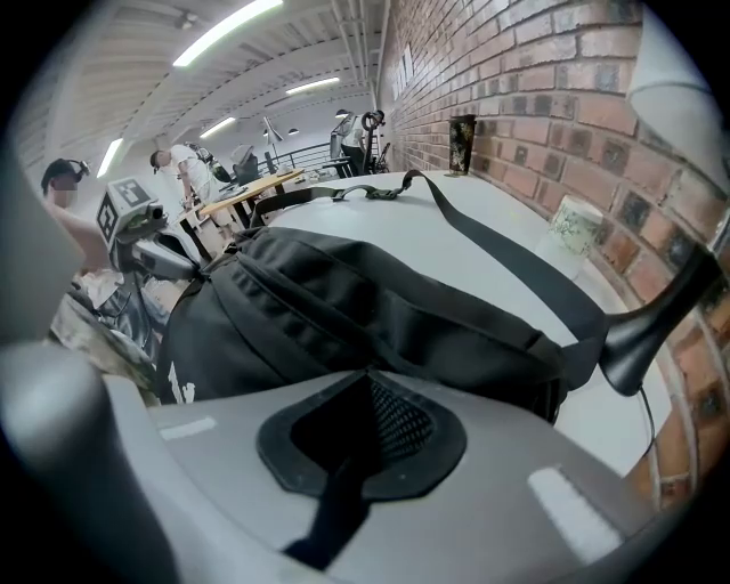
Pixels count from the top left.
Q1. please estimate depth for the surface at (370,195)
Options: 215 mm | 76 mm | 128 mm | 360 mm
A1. 360 mm

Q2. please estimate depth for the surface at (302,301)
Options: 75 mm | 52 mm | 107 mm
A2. 107 mm

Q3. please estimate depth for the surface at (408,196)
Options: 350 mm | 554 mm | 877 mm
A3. 350 mm

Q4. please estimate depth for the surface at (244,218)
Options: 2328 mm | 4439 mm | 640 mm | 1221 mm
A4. 1221 mm

